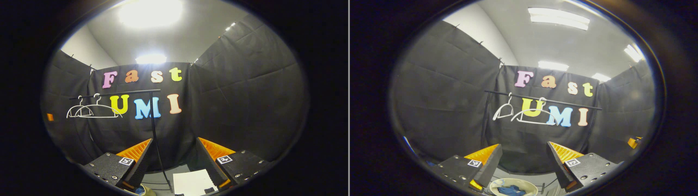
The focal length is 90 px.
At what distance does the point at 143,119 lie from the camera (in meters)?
1.100

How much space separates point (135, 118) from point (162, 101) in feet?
1.528

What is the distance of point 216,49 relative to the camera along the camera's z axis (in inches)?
26.61

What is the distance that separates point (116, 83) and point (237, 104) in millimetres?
1590

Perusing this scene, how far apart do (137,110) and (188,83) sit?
0.888 m

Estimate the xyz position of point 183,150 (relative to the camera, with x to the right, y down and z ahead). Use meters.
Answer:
(0.137, 0.894, 1.144)

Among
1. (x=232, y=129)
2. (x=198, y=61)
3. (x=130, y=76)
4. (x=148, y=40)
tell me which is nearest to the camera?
(x=232, y=129)

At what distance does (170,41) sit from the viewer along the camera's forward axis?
2143mm

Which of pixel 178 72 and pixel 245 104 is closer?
pixel 245 104

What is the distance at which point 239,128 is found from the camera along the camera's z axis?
485 millimetres

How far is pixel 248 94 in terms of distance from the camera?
1.403 feet

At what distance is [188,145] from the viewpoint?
115.9 centimetres

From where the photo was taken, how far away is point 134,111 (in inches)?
43.65

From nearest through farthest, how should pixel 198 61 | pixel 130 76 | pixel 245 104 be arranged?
pixel 245 104 → pixel 198 61 → pixel 130 76

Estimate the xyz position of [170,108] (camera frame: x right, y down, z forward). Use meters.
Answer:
(-0.059, 0.127, 1.205)

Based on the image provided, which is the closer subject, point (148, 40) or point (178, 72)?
point (178, 72)

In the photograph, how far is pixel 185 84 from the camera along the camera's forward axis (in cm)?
133.5

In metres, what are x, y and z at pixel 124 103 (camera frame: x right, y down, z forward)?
(-0.736, 0.057, 1.123)

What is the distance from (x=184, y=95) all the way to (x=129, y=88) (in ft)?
2.784

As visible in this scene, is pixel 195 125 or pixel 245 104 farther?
pixel 195 125

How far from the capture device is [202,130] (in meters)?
1.023

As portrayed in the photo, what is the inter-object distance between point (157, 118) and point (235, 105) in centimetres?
94.1

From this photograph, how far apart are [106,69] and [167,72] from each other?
1149 mm
